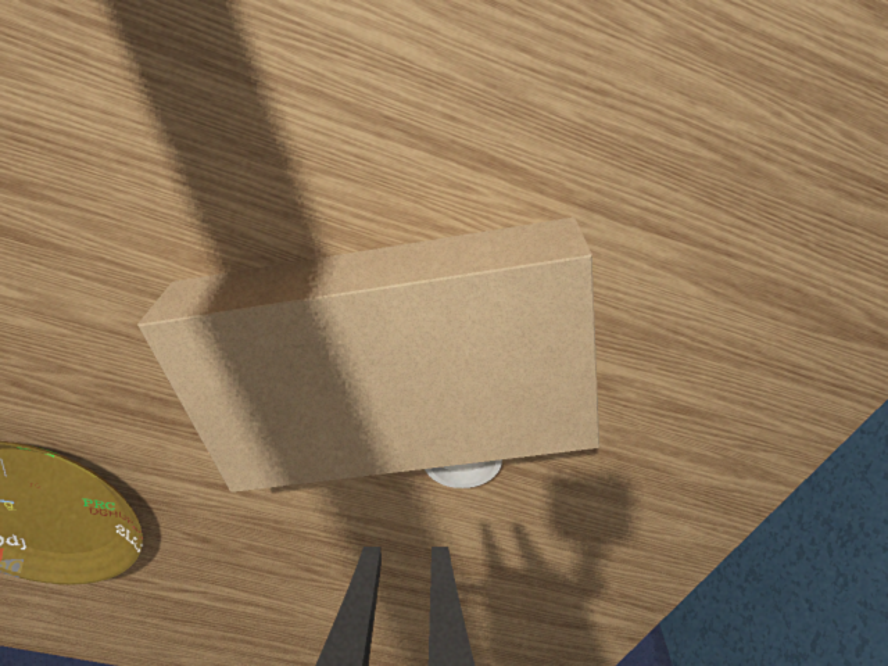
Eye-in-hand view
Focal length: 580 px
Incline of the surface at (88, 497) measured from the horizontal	0 deg
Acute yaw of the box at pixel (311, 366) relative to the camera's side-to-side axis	10 deg
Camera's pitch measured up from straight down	34 deg
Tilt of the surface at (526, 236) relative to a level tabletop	90 deg
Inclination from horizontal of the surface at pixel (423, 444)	0 deg
